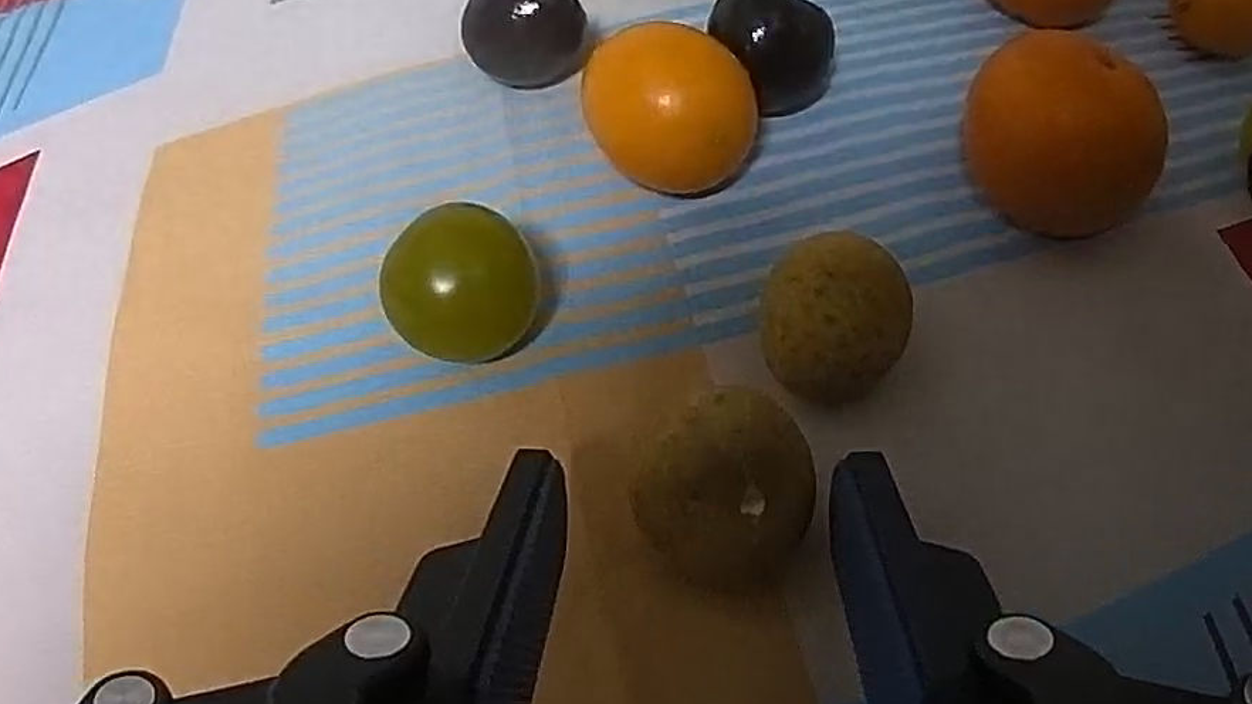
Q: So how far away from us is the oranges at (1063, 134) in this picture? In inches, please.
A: 5.6 inches
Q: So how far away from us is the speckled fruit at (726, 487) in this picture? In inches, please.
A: 4.5 inches
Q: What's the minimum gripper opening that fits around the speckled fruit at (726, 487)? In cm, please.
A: 2.6 centimeters
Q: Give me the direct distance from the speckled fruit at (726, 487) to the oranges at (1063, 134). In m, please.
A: 0.085 meters
